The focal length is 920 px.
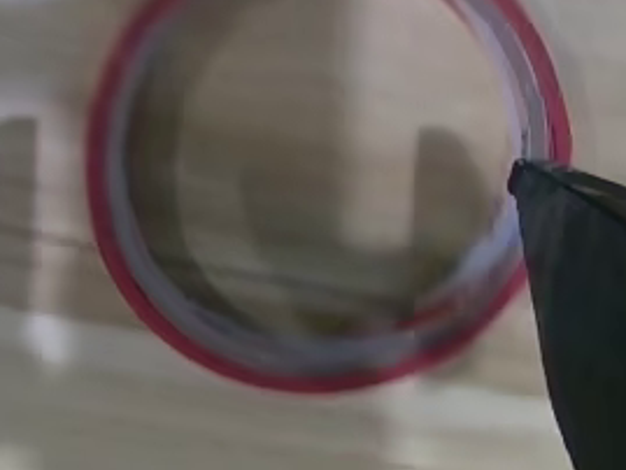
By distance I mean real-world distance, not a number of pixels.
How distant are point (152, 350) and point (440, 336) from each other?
5.8cm

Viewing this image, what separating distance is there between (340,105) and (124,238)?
0.049m

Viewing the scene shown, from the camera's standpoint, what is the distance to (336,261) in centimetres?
19.1

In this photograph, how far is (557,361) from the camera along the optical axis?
0.120 metres

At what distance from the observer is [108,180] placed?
0.176 meters

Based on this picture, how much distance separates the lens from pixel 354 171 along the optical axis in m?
0.186

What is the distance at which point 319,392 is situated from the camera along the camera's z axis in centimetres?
18.8

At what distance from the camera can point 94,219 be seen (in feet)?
0.579

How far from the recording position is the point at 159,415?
0.634ft

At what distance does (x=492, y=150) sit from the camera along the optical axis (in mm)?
190

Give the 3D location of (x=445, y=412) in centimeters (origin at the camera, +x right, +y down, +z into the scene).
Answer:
(2.7, 3.7, 20.7)

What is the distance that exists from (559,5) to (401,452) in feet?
0.322

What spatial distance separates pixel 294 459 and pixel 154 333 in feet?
0.136

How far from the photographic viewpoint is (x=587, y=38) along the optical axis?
7.33 inches

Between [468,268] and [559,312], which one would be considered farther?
[468,268]

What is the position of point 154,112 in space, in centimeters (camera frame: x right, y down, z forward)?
(-3.0, -2.3, 17.4)

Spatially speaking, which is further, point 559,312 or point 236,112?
point 236,112

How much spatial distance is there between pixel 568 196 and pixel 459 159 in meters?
0.071

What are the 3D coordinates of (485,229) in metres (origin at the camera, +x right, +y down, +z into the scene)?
(0.034, -0.001, 0.195)

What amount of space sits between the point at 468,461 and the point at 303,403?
0.039 metres

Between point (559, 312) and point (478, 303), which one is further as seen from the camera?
point (478, 303)
